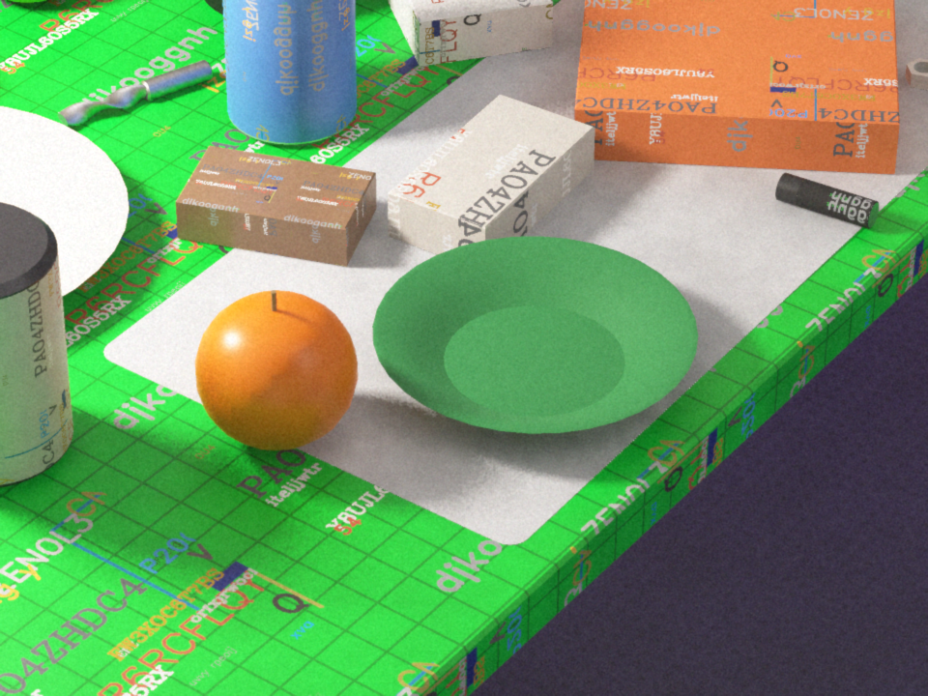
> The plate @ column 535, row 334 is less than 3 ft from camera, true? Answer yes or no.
No.
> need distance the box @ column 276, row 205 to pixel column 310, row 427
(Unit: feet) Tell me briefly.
It comes to 0.6 ft.
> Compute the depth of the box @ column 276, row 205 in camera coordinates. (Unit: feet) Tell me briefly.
The camera is 5.4 ft from the box @ column 276, row 205.
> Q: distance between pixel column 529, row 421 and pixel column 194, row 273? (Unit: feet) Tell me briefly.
Looks like 0.7 ft.
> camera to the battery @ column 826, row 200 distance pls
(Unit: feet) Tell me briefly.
Roughly 5.4 ft from the viewpoint.
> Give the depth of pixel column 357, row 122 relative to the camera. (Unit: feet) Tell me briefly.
It's about 5.7 ft away.
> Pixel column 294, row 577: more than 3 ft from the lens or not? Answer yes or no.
Yes.
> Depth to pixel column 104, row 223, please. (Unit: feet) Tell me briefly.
5.4 ft.
